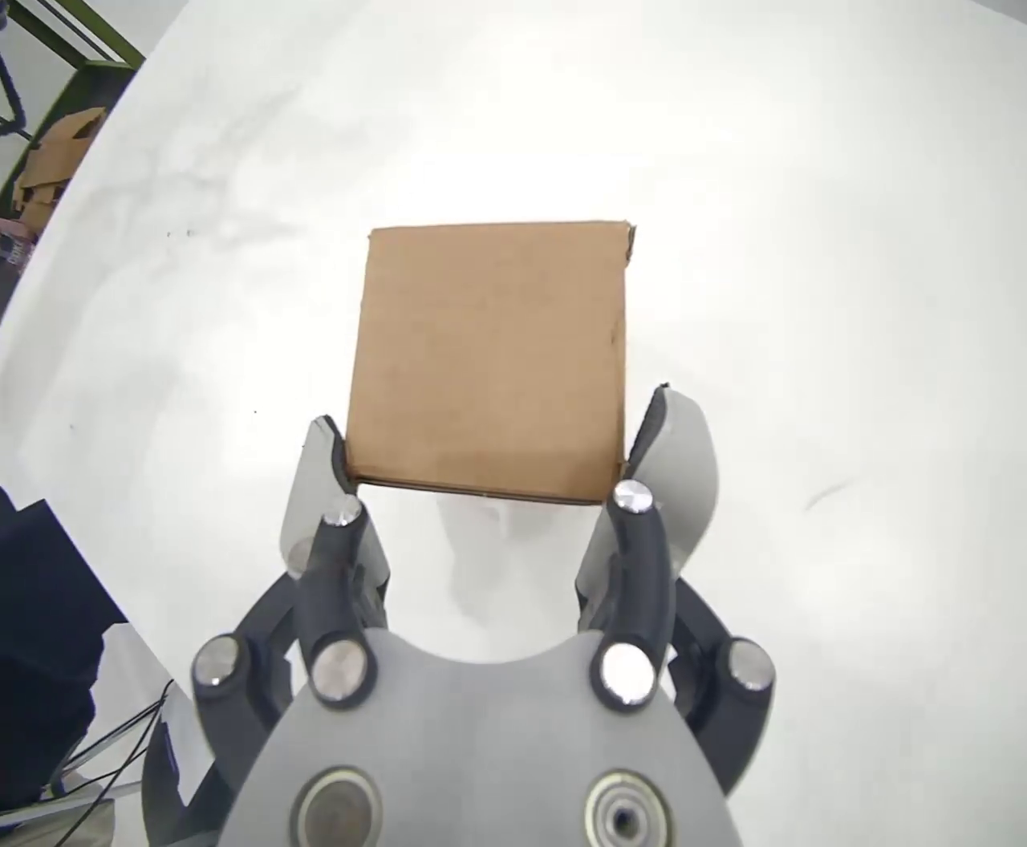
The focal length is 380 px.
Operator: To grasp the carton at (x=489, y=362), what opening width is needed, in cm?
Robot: About 7.7 cm.
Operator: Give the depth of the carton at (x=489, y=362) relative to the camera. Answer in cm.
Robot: Roughly 10.5 cm from the viewpoint.
